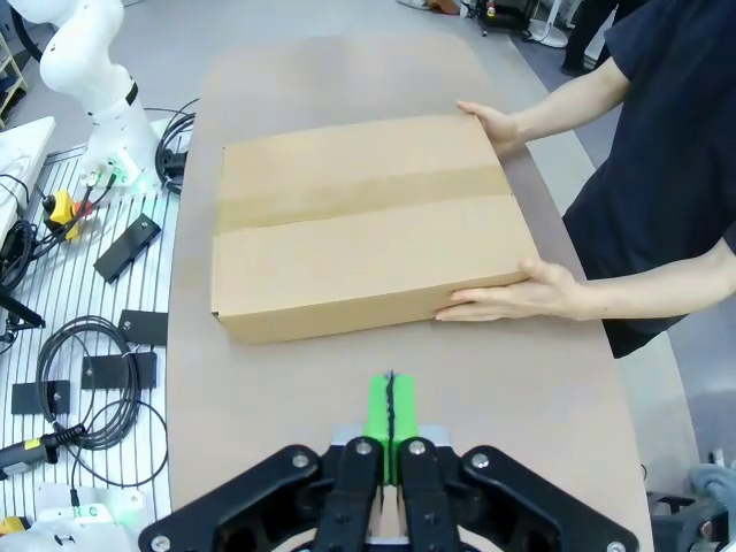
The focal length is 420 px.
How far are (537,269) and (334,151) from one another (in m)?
0.291

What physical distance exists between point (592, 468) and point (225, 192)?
57.8 cm

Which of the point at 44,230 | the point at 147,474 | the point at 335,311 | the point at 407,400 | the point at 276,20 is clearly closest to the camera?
the point at 407,400

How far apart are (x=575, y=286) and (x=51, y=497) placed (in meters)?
0.858

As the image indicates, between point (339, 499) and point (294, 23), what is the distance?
295.2 cm

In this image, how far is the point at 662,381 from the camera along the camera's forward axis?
1.411m

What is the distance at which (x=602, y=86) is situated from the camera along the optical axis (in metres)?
0.537

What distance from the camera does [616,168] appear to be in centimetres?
58.5

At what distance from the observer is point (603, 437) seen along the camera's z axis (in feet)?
1.498

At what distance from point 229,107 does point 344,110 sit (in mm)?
218

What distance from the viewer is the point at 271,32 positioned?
2.287m

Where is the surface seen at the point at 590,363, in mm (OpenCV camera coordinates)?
(301, 105, 502)

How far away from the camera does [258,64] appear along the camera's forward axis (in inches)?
29.60

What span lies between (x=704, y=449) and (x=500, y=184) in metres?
1.740

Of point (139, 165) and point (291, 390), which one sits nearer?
point (291, 390)

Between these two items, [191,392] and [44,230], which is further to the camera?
[44,230]

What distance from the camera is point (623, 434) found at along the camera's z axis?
1.503ft

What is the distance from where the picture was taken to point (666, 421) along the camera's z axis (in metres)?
1.333

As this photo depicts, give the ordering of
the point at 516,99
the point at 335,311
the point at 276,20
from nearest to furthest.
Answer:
the point at 335,311 < the point at 516,99 < the point at 276,20

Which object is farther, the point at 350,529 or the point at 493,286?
the point at 493,286

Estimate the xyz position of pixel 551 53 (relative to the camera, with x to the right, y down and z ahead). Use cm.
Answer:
(128.9, -167.2, 240.2)

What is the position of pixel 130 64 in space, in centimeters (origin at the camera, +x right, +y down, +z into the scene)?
(-160.7, -148.9, 212.6)

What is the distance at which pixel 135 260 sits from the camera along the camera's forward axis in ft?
2.317
